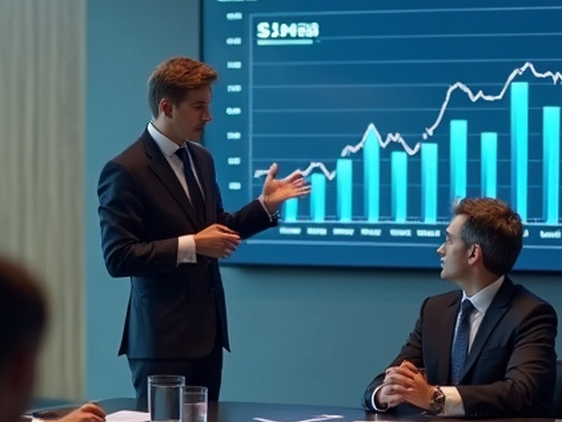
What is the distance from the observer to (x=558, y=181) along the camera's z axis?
23.5 feet

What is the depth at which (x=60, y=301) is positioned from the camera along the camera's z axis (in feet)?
27.6

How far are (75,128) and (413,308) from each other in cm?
208

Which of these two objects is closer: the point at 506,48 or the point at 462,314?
the point at 462,314

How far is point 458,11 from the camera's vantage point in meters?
7.31

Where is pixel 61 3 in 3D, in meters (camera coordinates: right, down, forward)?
(-1.12, -1.07, 8.35)

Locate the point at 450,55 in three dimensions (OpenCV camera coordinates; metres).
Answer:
(0.76, -0.70, 7.33)

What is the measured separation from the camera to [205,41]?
7729mm

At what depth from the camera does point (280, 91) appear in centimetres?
756

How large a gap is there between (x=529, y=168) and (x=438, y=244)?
1.72ft

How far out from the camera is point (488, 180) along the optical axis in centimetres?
726

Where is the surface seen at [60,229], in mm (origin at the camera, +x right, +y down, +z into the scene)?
(-1138, 96, 8374)

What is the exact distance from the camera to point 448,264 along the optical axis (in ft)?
16.0

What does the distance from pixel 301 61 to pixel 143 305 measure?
2264 millimetres

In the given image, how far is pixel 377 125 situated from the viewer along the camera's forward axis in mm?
7429

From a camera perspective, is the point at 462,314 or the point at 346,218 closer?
the point at 462,314

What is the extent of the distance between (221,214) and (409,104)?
1.79 metres

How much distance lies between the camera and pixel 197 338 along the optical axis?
5591mm

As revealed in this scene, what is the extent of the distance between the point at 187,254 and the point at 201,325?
0.97 feet

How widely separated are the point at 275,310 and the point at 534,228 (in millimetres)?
1312
